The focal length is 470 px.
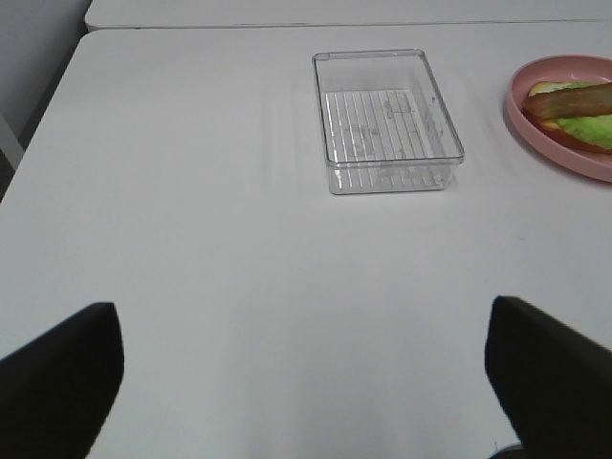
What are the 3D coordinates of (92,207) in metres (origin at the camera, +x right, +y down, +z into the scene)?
(-0.208, 0.000, 0.467)

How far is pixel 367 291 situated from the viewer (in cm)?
40.7

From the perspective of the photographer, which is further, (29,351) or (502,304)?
(502,304)

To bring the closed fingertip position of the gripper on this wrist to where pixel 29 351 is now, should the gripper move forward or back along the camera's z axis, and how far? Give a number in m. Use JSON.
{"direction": "back", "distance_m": 0.030}

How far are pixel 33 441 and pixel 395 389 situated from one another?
30.8 cm

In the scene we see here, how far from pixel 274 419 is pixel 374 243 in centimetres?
17.8

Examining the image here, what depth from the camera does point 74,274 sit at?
1.367ft

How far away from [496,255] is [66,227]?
0.40m

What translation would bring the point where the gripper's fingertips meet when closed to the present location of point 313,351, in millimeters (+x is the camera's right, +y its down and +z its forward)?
(7, 81, 251)

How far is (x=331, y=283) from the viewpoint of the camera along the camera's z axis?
412 millimetres

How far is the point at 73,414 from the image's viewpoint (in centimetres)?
9.7

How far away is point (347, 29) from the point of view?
693mm

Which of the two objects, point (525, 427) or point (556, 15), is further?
point (556, 15)

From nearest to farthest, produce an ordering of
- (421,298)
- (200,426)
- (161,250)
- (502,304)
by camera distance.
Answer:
(502,304) < (200,426) < (421,298) < (161,250)

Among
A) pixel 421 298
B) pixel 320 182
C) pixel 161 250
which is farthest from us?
pixel 320 182

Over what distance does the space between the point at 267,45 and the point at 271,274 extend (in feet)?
1.24

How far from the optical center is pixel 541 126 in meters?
0.52

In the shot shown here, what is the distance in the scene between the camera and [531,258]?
1.417 ft

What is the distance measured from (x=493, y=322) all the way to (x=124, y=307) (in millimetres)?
345

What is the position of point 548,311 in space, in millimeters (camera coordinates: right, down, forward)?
(203, 86, 397)

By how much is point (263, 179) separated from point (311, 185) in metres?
0.05

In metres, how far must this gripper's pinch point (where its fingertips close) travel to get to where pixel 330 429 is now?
0.25

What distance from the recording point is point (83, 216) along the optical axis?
45.9 cm

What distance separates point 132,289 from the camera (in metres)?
0.41

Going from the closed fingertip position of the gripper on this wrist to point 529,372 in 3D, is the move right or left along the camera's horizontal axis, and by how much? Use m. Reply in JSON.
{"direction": "right", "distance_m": 0.048}

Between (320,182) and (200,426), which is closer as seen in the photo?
(200,426)

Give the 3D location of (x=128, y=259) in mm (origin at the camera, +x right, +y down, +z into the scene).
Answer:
(-158, 46, 427)
